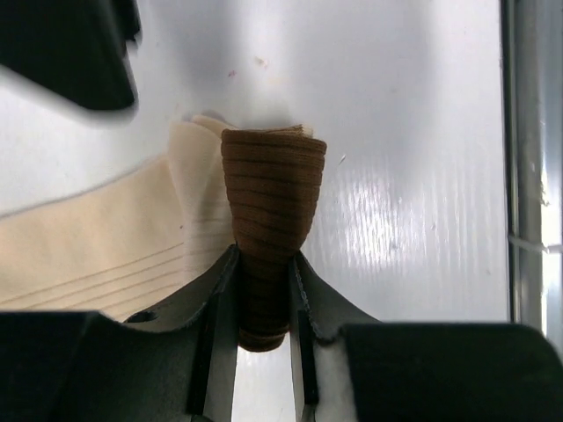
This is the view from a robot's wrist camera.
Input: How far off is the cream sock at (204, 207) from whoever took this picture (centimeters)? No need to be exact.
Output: About 15cm.
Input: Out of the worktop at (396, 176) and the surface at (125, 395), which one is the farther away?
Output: It's the worktop at (396, 176).
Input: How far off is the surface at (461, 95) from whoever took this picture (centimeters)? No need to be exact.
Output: Roughly 16cm from the viewpoint.
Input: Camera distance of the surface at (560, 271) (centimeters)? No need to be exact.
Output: About 17cm from the camera.
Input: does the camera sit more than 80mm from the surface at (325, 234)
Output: Yes.
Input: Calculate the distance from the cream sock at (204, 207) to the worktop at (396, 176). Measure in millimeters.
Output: Just about 91mm.
